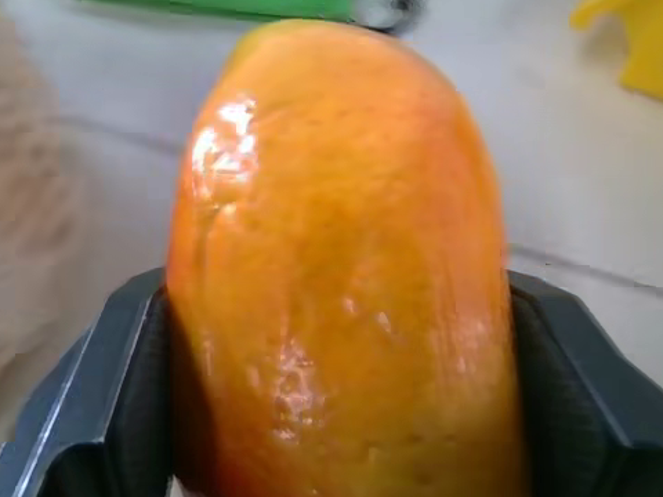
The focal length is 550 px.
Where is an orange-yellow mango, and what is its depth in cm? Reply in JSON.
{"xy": [343, 286], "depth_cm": 6.3}
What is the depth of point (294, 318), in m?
0.063
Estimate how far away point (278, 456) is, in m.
0.062
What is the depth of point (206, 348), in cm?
6.7
